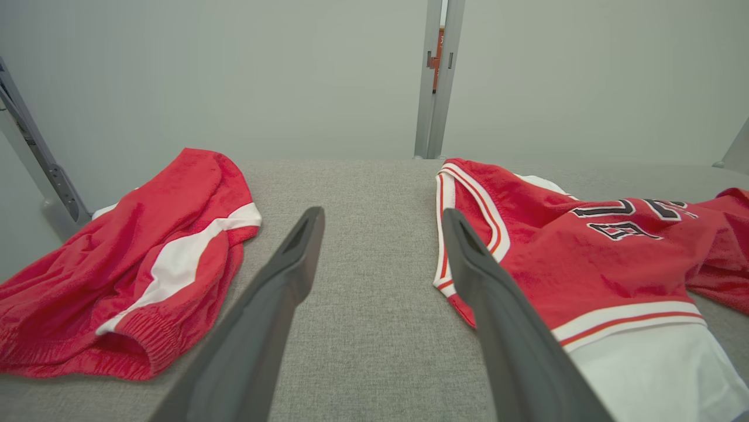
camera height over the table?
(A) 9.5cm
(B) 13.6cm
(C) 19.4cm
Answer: C
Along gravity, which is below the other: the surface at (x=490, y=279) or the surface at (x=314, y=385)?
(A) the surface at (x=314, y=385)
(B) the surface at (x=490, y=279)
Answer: A
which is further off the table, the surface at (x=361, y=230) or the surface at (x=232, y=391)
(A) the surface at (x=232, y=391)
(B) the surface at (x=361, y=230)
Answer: A
